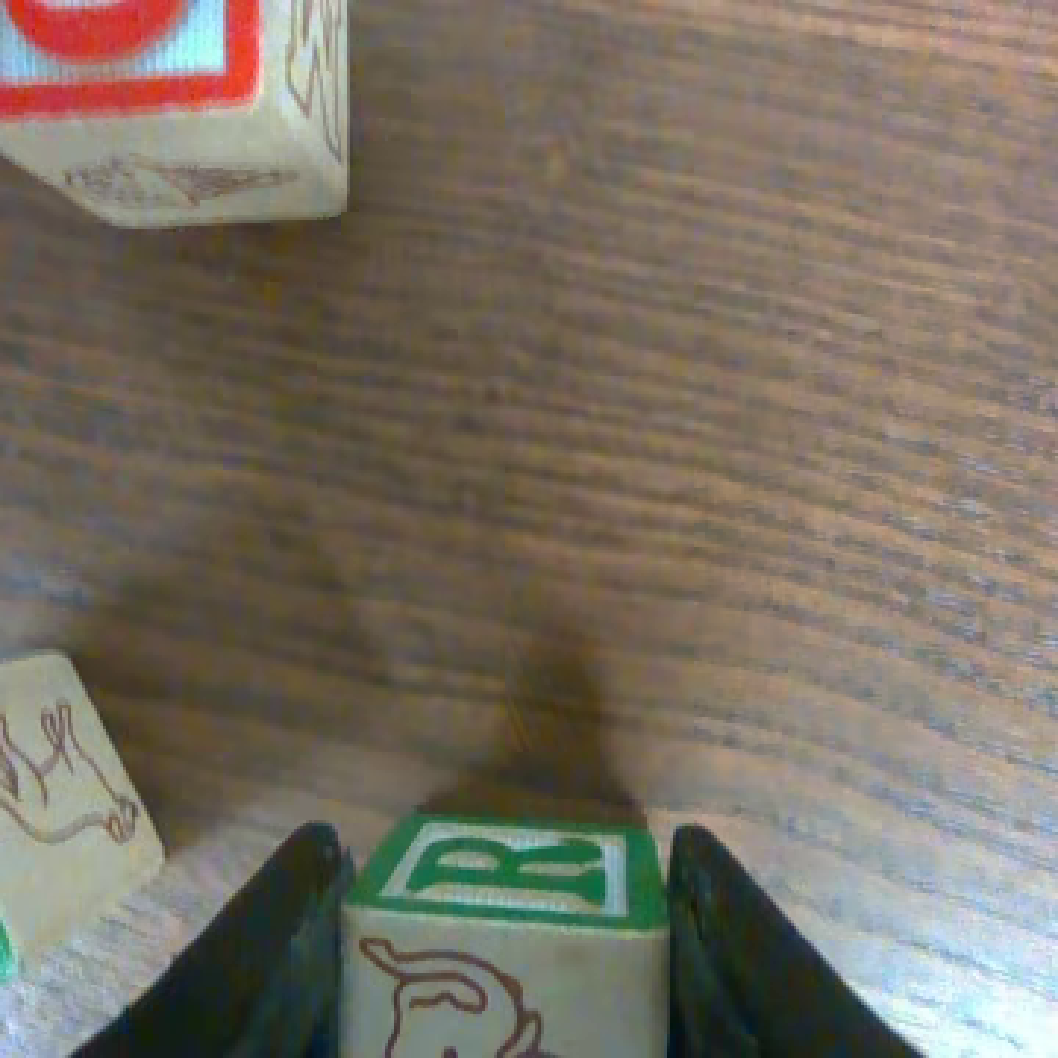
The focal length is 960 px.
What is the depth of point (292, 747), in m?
0.115
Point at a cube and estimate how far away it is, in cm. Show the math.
Position in the image: (501, 912)
Opposite edges: (345, 936), (665, 936)
Span in pixels = 665 - 345 = 320 px
Actual span: about 2.7 cm
Depth = focal length * actual span / span in pixels = 960 * 2.7 / 320 = 8.1 cm
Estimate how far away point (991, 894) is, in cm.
10.7
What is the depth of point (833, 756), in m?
0.109
